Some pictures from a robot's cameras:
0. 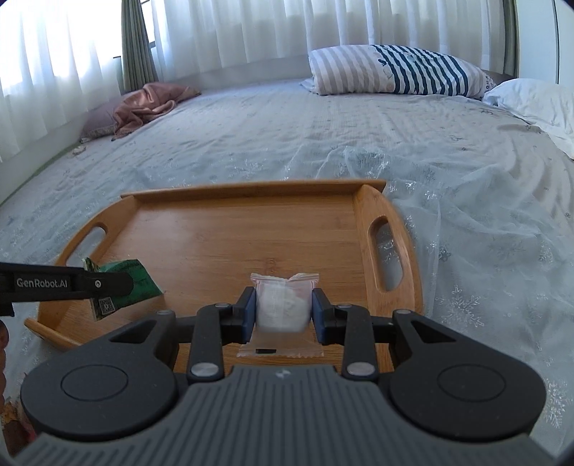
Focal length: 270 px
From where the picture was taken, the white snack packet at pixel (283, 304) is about 12.6cm away.
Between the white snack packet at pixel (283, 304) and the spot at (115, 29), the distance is 183.5cm.
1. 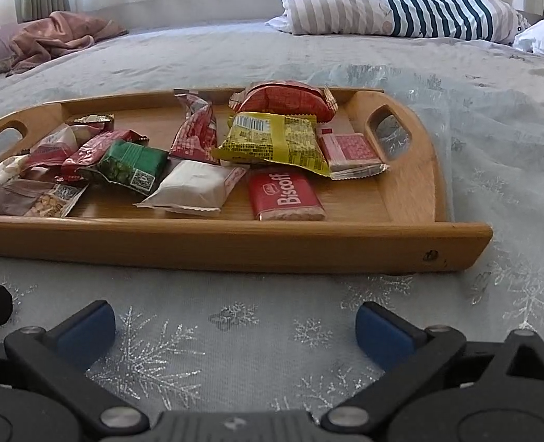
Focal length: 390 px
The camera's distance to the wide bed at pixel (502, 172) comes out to 24.5cm.
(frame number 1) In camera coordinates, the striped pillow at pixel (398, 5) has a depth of 104.2cm.
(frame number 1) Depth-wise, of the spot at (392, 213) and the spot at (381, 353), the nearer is the spot at (381, 353).
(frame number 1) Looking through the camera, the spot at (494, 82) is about 58.7cm away.
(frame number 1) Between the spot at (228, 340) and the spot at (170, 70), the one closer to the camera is the spot at (228, 340).
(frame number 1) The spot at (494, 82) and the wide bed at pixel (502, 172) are 46.7cm apart.
